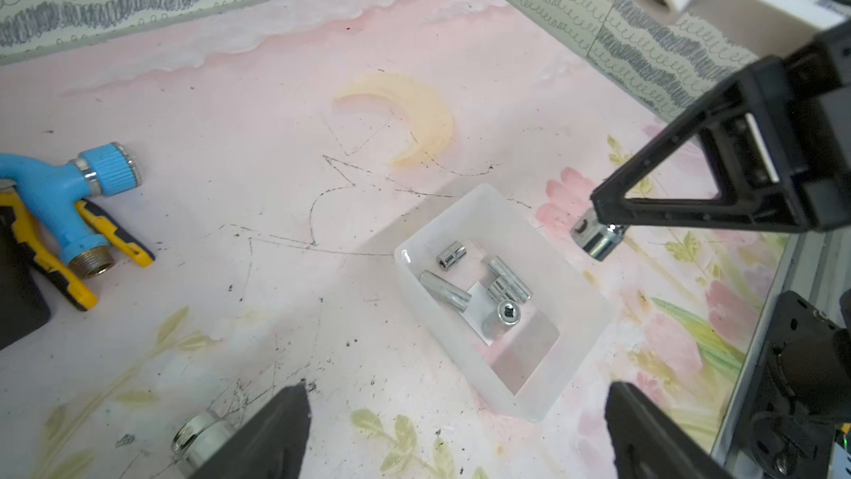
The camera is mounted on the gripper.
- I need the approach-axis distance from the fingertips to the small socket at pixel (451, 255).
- ~8.5 inches.
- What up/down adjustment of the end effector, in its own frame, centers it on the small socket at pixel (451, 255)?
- 4.1 inches down.
